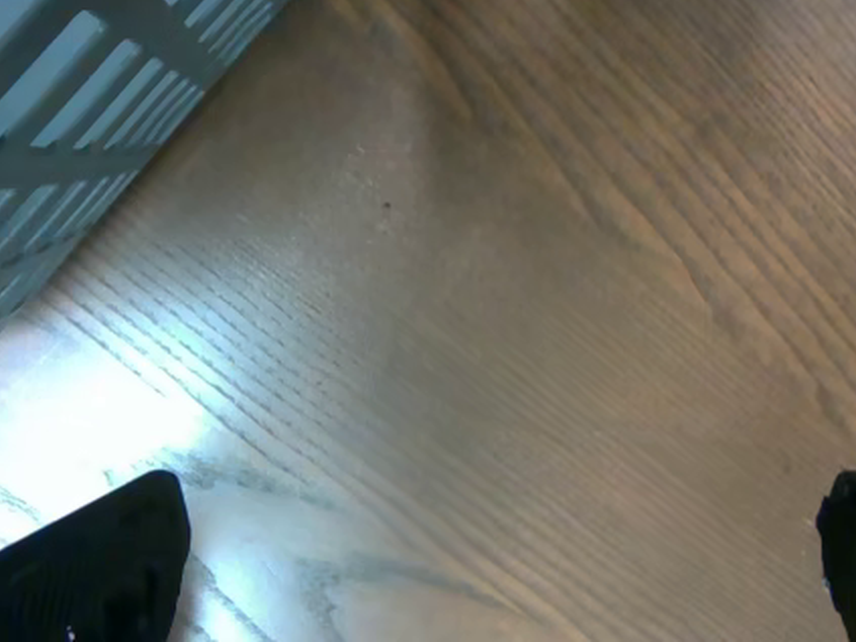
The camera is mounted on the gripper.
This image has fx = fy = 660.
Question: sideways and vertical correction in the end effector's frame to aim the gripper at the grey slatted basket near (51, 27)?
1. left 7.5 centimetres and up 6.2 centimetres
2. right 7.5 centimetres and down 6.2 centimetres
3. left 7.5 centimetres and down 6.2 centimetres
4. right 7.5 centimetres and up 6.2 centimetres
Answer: 1

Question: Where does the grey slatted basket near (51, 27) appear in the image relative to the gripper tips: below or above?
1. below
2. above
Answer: 2

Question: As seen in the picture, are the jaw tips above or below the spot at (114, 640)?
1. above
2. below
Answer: 1

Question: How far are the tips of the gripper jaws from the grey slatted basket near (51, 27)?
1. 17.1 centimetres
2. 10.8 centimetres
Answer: 2

